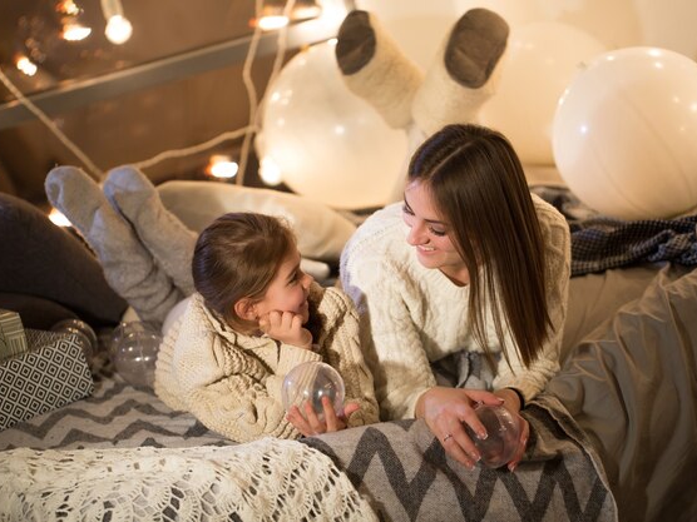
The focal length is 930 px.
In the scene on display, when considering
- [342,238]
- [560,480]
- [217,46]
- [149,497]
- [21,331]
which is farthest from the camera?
[217,46]

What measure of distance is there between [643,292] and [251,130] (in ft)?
6.59

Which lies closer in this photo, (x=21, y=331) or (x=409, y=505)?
(x=409, y=505)

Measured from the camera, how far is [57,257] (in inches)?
89.1

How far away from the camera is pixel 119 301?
93.2 inches

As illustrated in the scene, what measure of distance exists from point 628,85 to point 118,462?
56.0 inches

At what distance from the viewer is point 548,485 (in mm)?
1500

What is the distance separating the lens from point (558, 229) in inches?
68.1

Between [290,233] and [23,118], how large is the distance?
1838 millimetres

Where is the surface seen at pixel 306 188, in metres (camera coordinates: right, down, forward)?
(-0.13, -0.22, 2.87)

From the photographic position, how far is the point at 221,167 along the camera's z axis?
3.18m

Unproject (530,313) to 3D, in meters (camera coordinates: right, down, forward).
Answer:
(0.32, 0.09, 1.63)

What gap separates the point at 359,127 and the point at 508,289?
1.28 metres

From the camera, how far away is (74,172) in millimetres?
2136

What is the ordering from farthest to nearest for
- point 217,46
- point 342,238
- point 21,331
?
point 217,46, point 342,238, point 21,331

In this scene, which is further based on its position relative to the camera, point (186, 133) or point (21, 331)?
point (186, 133)

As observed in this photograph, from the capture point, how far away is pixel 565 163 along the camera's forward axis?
225cm

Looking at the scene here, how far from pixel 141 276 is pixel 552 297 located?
37.9 inches

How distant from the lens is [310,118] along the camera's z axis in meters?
2.77

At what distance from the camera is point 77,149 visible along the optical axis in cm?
348

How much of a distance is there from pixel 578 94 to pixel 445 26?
4.03 feet

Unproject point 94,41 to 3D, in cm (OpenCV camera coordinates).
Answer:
(-96, -83, 354)

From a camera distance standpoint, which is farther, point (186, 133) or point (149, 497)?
point (186, 133)
